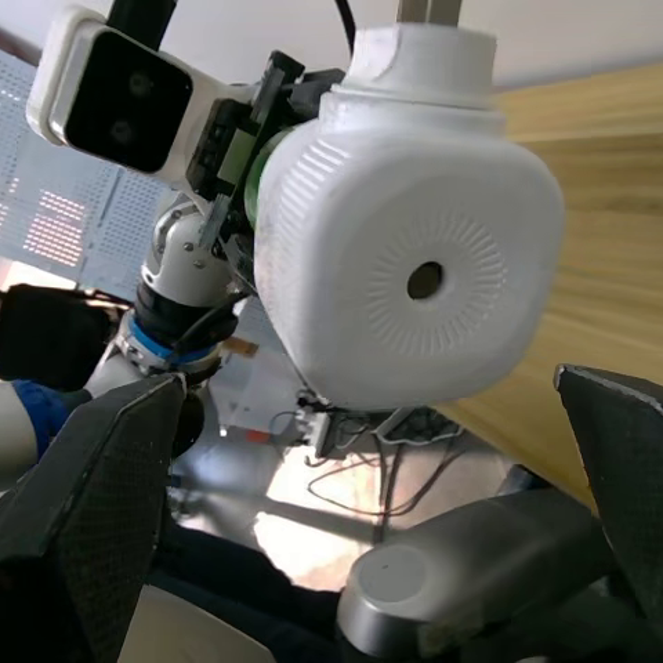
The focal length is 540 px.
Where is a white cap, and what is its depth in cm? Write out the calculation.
Pixel: (426, 62)
Edges: (354, 54), (492, 71)
Span in the image = √((492 − 354)² + (71 − 54)²) = 139 px
Real span ≈ 2.3 cm
Depth = focal length × real span ÷ span in the image = 540 × 2.3 ÷ 139 = 8.9 cm
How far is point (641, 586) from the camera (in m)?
0.077
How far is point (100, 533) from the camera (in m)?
0.068
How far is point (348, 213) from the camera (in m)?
0.081
